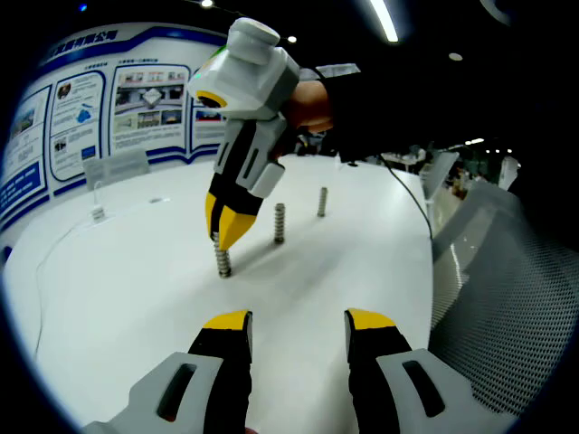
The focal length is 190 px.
i need the depth for the table at (137,272)
The camera is 17.9 centimeters from the table at (137,272).

Which object, the spot at pixel (232,264) or the spot at pixel (359,207), has more distance to the camera?
The spot at pixel (359,207) is further away.

Say which is nearer to the lens: the spot at pixel (297,287) or the spot at pixel (329,335).
Should be the spot at pixel (329,335).

